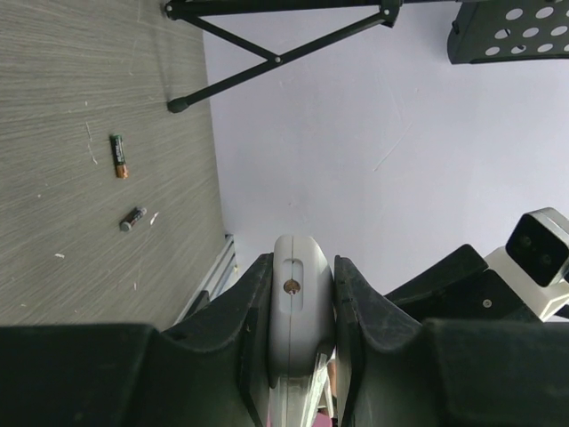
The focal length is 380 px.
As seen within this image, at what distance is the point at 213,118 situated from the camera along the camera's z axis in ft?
2.456

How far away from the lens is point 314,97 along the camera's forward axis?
720 mm

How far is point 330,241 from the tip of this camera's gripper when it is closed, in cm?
67.0

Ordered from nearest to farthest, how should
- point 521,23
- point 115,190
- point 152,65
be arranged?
point 115,190
point 152,65
point 521,23

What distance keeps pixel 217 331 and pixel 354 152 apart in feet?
2.305

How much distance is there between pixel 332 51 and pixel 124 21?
1.265 feet

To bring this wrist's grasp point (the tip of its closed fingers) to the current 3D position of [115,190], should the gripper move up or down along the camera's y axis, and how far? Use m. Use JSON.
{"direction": "up", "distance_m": 0.042}

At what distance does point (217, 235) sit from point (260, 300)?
648 mm

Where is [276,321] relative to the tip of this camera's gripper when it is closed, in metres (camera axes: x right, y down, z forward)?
(-0.009, 0.012, -0.040)

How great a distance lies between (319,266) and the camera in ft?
0.403

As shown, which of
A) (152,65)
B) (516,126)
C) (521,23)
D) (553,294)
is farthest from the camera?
(516,126)

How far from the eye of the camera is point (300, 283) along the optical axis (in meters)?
0.117

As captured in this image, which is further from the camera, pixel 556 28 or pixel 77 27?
pixel 556 28

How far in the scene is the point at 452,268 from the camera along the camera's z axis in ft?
0.873

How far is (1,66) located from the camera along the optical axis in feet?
0.877

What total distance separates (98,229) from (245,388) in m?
0.338

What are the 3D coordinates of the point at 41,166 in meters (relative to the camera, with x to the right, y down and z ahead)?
(-0.183, -0.035, 0.300)

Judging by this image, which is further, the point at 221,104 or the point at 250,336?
the point at 221,104

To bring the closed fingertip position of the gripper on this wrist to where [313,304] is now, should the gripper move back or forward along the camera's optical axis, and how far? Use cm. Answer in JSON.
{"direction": "back", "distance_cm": 3.7}

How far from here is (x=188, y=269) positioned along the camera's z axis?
23.15 inches

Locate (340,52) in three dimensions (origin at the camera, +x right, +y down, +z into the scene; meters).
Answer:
(0.103, -0.293, 0.690)

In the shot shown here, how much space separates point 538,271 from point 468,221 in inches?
22.03

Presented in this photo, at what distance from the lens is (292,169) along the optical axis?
0.768 m

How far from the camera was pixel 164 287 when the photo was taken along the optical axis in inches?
19.85

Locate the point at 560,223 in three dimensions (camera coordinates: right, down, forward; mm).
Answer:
(188, 7, 248)

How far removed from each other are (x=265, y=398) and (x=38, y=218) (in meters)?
0.263

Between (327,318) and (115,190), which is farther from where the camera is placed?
(115,190)
